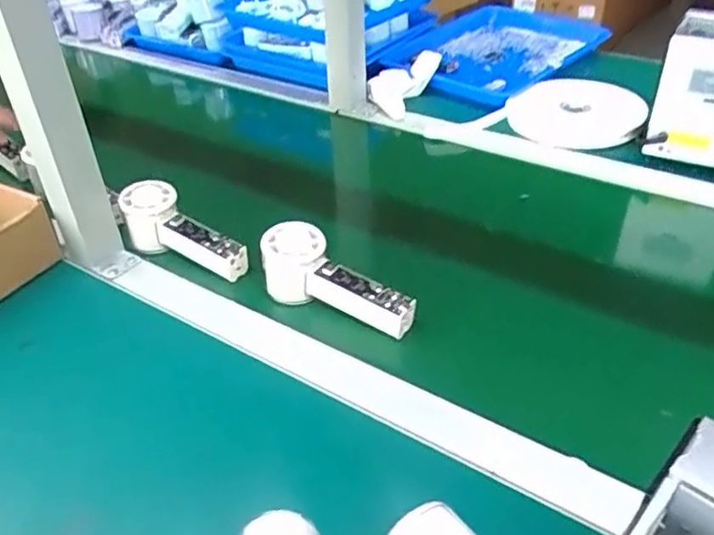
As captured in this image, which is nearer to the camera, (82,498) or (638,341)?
(82,498)

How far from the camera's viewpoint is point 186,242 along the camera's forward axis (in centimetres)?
65.5

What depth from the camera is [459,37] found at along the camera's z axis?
1.17 meters

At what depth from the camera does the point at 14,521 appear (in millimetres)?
727

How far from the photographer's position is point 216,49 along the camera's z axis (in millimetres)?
1187

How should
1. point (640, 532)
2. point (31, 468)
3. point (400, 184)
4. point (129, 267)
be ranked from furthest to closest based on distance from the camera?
point (400, 184) > point (31, 468) > point (129, 267) > point (640, 532)

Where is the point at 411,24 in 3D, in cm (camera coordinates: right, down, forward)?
(9.4, -41.8, 110.1)

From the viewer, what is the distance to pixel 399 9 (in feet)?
3.52

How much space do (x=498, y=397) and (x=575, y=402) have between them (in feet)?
0.38

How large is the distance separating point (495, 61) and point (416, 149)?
0.28m

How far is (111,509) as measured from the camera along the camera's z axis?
2.313ft

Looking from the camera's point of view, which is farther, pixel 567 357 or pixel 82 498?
pixel 567 357

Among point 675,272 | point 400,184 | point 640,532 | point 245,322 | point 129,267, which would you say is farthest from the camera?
point 400,184

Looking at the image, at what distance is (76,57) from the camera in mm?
1370

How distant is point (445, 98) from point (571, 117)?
0.657 ft

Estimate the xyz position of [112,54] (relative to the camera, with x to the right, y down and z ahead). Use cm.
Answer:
(-49.8, -43.4, 130.9)

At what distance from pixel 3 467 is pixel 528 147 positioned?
0.74 meters

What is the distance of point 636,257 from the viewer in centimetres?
89.2

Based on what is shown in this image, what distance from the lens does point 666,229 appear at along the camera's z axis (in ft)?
2.76

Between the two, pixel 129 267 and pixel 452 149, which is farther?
pixel 452 149

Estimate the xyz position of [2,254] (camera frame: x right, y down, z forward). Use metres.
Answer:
(-0.328, -0.012, 0.593)

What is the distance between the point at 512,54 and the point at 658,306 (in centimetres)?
51.3

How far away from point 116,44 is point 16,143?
563mm
